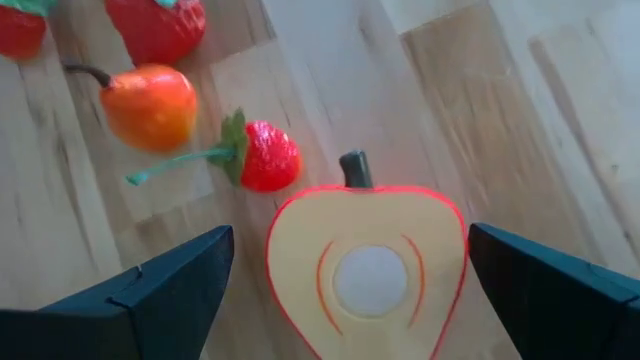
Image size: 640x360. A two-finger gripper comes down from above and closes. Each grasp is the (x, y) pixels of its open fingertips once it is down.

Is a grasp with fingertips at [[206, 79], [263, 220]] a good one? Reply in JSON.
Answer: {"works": false, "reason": "blocked"}

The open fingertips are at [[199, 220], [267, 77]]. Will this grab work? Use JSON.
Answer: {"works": true}

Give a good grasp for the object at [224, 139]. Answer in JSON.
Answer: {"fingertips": [[226, 214], [291, 104]]}

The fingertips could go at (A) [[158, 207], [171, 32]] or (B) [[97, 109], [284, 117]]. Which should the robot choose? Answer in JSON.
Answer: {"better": "A", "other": "blocked"}

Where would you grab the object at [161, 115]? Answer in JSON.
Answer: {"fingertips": [[123, 176], [196, 51]]}

